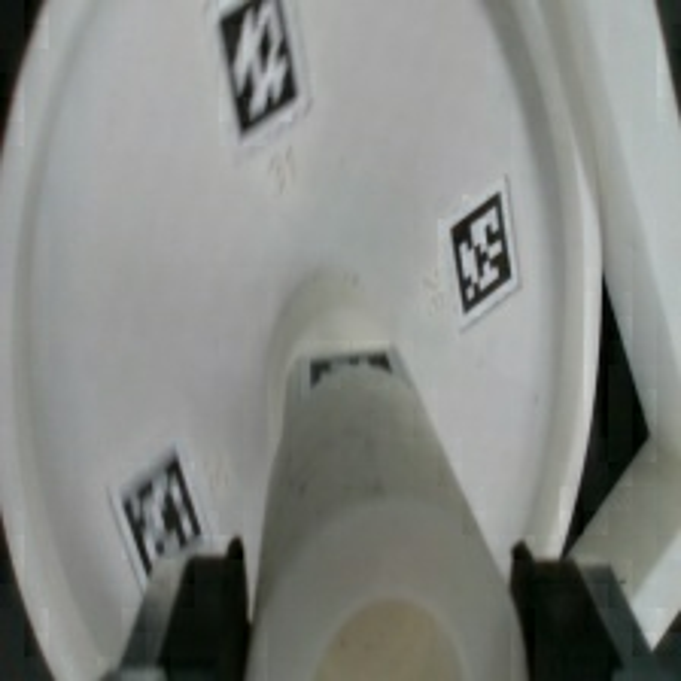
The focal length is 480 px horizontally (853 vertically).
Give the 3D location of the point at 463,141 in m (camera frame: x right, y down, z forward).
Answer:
(0.042, -0.039, 0.171)

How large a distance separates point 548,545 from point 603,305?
0.198 feet

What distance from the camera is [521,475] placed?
19.9 cm

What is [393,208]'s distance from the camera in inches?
6.66

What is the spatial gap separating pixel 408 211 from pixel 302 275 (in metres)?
0.04

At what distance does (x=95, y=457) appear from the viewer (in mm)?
160

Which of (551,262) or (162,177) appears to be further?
(551,262)

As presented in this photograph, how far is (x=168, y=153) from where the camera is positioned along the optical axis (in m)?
0.15

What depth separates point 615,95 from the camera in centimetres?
15.4

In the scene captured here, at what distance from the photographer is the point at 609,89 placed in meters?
0.15

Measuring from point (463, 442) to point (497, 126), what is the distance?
0.226 ft

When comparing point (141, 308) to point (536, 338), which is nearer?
point (141, 308)

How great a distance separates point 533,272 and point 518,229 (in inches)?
0.48

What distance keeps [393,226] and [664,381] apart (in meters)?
0.11

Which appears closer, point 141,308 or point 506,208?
point 141,308

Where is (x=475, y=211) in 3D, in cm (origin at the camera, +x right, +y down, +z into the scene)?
(4.8, -2.6, 17.6)

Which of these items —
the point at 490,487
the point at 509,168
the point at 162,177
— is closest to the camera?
the point at 162,177

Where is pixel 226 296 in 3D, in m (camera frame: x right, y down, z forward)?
(-0.040, -0.007, 0.161)

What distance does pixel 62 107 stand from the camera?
0.14 m

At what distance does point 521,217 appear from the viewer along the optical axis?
18.0cm

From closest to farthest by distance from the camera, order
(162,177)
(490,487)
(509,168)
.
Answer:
(162,177) → (509,168) → (490,487)

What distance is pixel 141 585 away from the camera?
0.558ft

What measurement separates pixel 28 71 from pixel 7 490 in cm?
7.1
